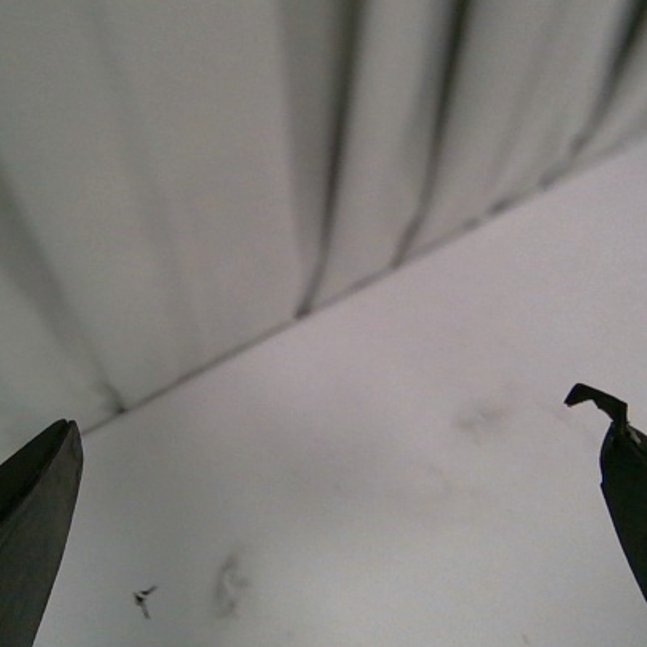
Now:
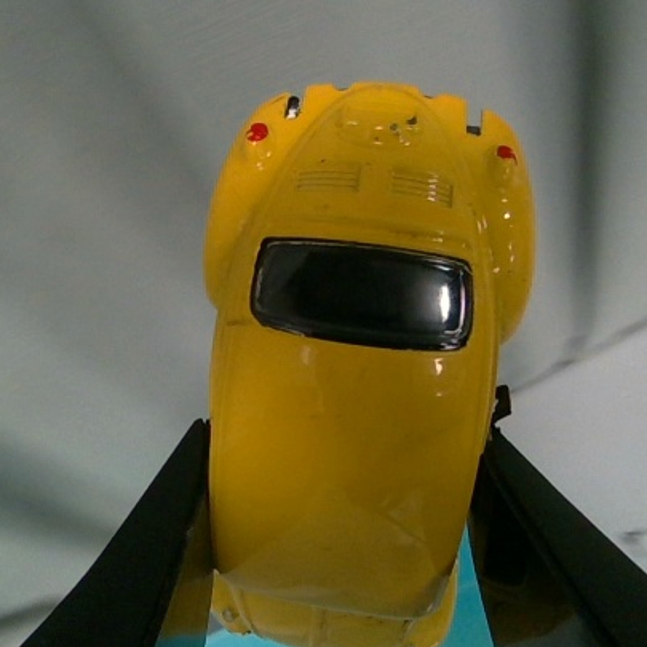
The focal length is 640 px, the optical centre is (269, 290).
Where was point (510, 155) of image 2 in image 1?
moved
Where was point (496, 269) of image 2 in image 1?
out of view
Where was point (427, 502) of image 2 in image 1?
moved
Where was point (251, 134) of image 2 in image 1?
out of view
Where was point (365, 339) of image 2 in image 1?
moved
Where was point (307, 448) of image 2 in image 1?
out of view
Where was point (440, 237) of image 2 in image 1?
out of view
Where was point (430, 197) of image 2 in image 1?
out of view
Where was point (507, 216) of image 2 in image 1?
moved
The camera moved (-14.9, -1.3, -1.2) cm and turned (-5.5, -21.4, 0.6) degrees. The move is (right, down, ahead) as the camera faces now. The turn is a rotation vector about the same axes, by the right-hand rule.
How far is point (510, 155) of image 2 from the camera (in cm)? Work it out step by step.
Same point in image 1: it moved, so can't triangulate
Depth ≈ 8.4 cm
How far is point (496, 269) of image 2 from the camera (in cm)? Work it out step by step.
Same point in image 1: out of view, so can't triangulate
Depth ≈ 8.3 cm
